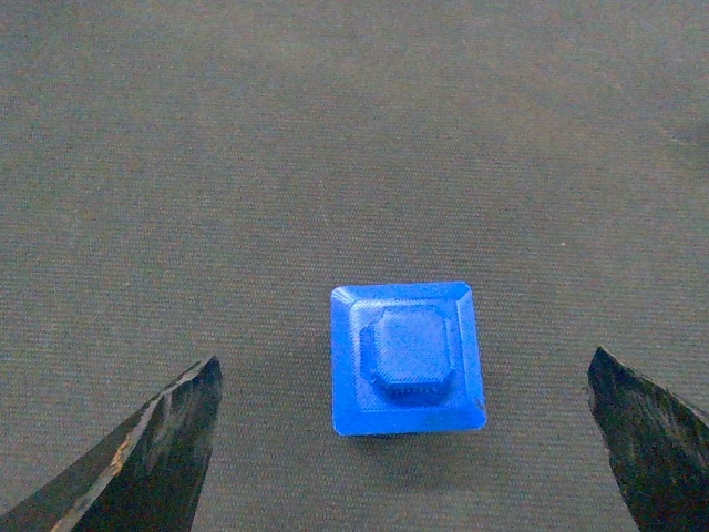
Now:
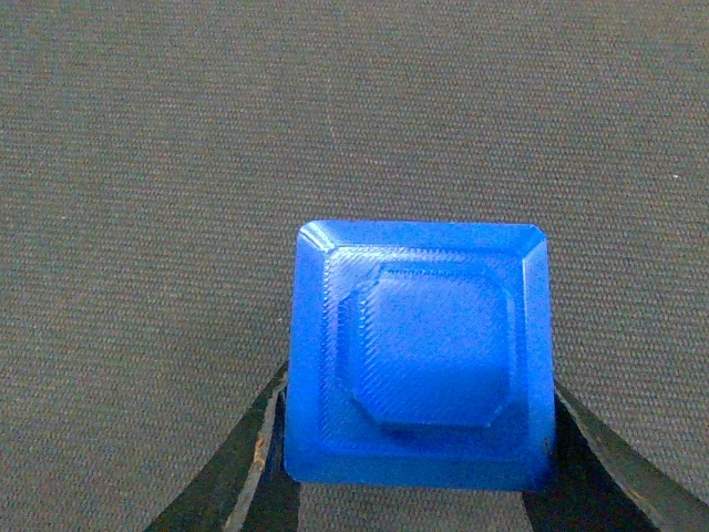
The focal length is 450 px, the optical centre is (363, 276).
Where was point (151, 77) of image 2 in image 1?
[190, 180]
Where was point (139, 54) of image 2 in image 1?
[181, 164]
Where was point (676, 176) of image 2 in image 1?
[563, 244]
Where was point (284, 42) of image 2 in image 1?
[287, 155]
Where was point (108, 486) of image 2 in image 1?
hidden
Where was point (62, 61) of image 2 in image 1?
[124, 170]
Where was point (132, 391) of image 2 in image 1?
hidden
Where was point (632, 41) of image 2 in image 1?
[530, 152]
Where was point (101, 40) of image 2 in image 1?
[153, 154]
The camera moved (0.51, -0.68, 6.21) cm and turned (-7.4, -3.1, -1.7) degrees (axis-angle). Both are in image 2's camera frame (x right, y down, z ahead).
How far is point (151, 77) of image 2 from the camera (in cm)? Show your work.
In image 1: (190, 180)
Lens distortion: small
Corrected for the turn = (190, 180) rotated by (7.4, 3.1, 1.7) degrees = (215, 115)
Disparity in x = 215 - 151 = 64 px
Pixels from centre = 215 - 363 = -148 px
Depth = (focal length × move right - pixels from centre × move ahead) / disparity = (450 × 0.51 - (-148) × 6.21) / 64 = (229.5 - (-919.08)) / 64 = 1148.58 / 64 = 17.9 cm
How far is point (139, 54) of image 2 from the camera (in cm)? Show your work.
In image 1: (181, 164)
Lens distortion: small
Corrected for the turn = (181, 164) rotated by (7.4, 3.1, 1.7) degrees = (206, 98)
Disparity in x = 206 - 139 = 67 px
Pixels from centre = 206 - 363 = -157 px
Depth = (focal length × move right - pixels from centre × move ahead) / disparity = (450 × 0.51 - (-157) × 6.21) / 67 = (229.5 - (-974.97)) / 67 = 1204.47 / 67 = 18.0 cm
